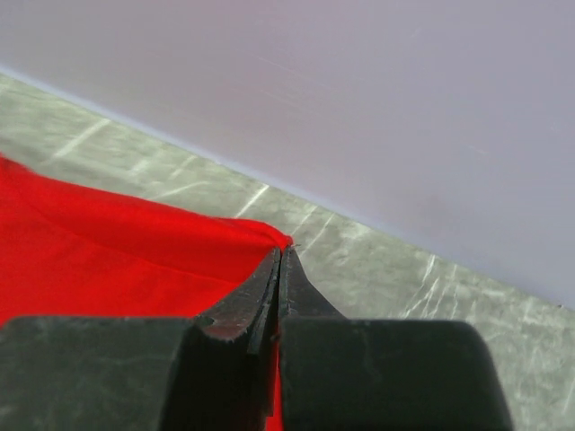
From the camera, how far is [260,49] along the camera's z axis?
0.627 ft

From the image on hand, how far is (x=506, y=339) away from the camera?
30.0 cm

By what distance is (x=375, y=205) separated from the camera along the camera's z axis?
29.1cm

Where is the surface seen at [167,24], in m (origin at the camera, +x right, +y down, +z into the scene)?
(-0.072, -0.107, 0.198)

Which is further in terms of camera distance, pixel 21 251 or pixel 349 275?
pixel 349 275

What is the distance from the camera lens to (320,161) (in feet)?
0.867

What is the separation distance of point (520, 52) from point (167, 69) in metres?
0.200

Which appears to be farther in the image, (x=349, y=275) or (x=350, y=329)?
(x=349, y=275)

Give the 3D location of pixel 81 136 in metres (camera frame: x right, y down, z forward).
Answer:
(-0.179, -0.065, 0.295)

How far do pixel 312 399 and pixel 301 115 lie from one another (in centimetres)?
21.3

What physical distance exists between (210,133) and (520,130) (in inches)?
8.32

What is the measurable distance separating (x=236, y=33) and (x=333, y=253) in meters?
0.183

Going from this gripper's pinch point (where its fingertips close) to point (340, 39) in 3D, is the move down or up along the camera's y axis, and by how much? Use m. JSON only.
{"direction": "up", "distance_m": 0.102}

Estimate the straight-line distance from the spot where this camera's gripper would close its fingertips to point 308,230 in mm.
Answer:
154

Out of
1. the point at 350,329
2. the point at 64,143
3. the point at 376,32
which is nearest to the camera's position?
the point at 350,329

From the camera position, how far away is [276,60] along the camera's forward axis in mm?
194

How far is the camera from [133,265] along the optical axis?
22.7cm

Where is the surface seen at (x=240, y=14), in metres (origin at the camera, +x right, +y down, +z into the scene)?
(-0.027, -0.100, 0.175)

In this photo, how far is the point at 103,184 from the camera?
28.4 centimetres

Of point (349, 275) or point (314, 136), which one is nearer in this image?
point (314, 136)

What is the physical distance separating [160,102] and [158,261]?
0.125m

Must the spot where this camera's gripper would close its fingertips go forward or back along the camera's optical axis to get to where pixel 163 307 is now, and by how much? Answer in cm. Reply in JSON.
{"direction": "forward", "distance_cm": 6.8}

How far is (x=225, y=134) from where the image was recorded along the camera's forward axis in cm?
27.7

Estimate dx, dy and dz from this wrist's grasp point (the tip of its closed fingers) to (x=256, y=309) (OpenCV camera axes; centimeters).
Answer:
(-0.4, 0.5, -6.4)

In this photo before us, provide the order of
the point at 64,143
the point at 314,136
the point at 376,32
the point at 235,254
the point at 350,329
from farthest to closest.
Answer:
1. the point at 64,143
2. the point at 314,136
3. the point at 235,254
4. the point at 376,32
5. the point at 350,329

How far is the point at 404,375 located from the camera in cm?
3.1

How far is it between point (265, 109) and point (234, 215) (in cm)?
9.7
